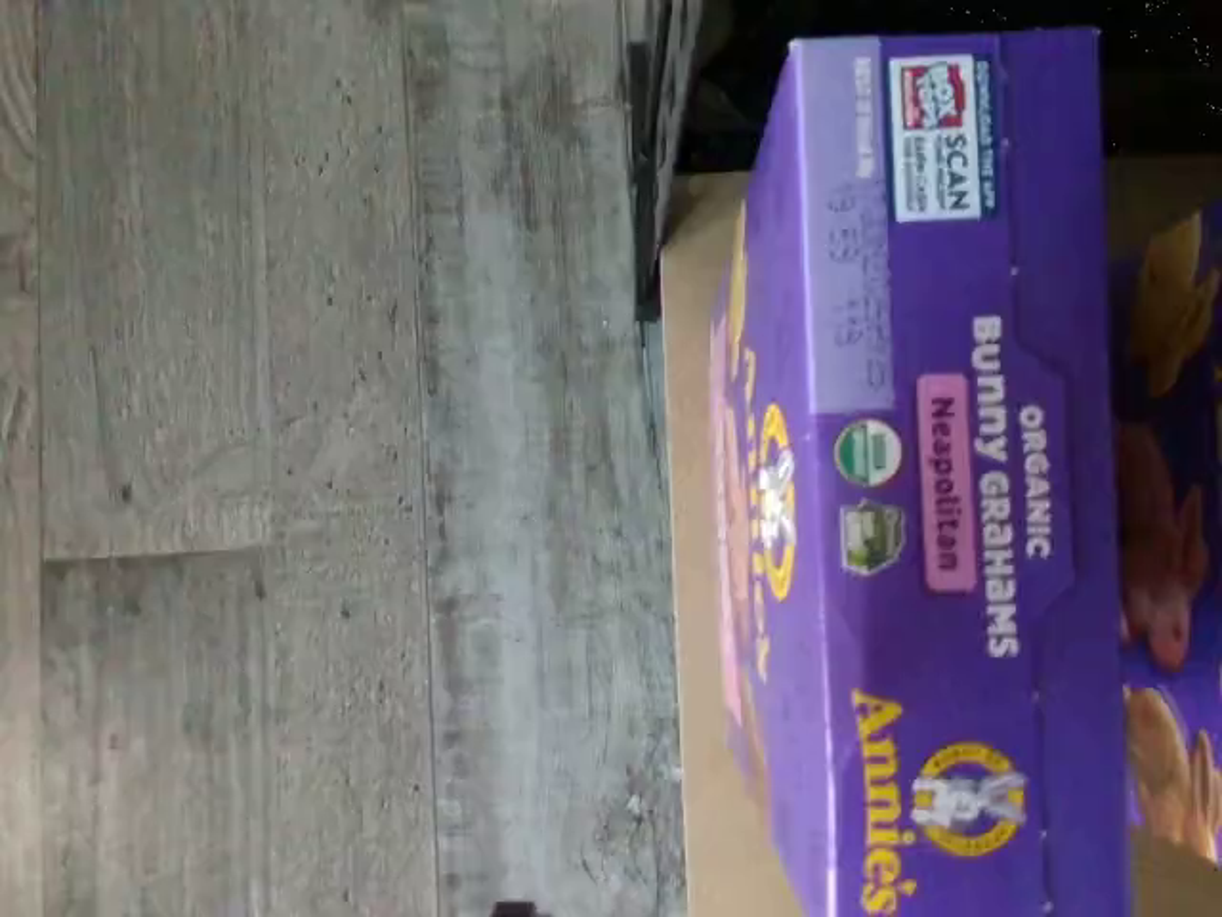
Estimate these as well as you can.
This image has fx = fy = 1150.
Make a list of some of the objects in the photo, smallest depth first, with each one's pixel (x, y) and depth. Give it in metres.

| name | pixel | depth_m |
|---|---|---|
| purple cracker box | [913, 423] | 0.168 |
| purple cracker box | [1167, 341] | 0.256 |
| brown cardboard box | [732, 868] | 0.362 |

